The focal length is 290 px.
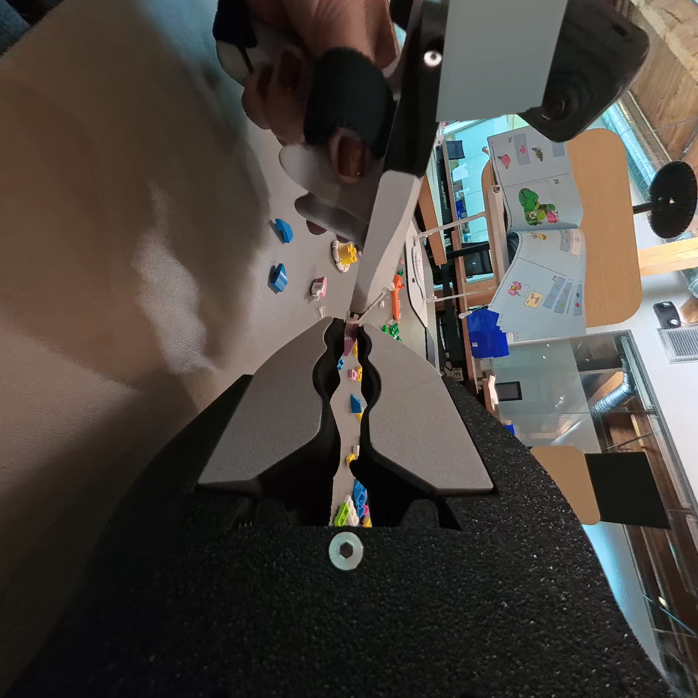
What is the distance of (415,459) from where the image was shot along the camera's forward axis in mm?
69

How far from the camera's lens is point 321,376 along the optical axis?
95 mm

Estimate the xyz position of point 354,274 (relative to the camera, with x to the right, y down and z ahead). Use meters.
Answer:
(0.006, -0.075, 0.294)

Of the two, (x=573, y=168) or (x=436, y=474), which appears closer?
(x=436, y=474)

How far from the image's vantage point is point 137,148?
0.11m

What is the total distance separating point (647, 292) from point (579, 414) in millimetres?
1614

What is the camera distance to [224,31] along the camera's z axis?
0.13 m

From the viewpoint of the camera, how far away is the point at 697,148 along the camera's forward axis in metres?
3.41

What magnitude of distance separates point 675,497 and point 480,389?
2663 mm

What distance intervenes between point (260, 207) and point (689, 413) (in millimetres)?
4449

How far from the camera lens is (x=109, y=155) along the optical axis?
3.89 inches

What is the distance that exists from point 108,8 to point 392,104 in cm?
10.7

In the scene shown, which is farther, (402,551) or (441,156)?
(441,156)

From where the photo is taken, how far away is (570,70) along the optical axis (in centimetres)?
13.3

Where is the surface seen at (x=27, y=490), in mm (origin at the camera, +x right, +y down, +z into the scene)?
(-78, 34, 72)

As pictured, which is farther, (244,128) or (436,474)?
(244,128)

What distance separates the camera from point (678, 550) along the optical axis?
104.53 inches
